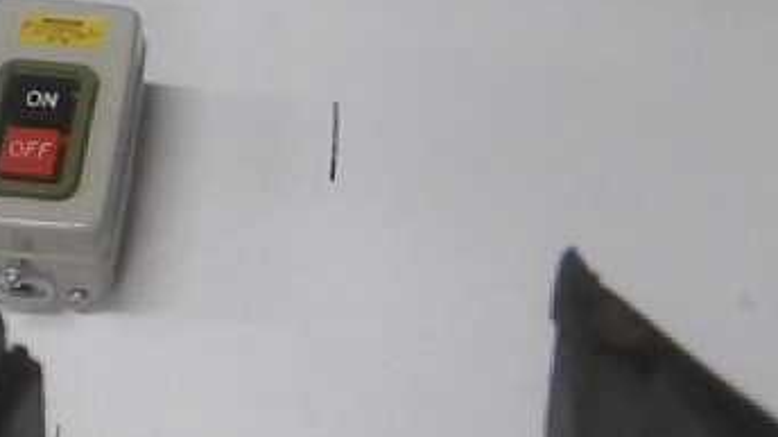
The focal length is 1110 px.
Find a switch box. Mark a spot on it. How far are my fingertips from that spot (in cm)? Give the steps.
Where the fingertips would meet: at (295, 381), depth ~ 11.7 cm
Switch box: at (35, 175), depth ~ 34.6 cm
Forward = object depth - fingertip depth = 34.6 - 11.7 = 22.9 cm
Right of the fingertips ~ -7.5 cm
Down from the fingertips ~ -0.1 cm
Total distance = sqrt(forward**2 + right**2 + down**2) = sqrt(22.9**2 + (-7.5)**2 + (-0.1)**2) = 24.1 cm
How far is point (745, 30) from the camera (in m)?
0.481
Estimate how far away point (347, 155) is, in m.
0.425
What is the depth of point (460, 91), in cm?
44.8
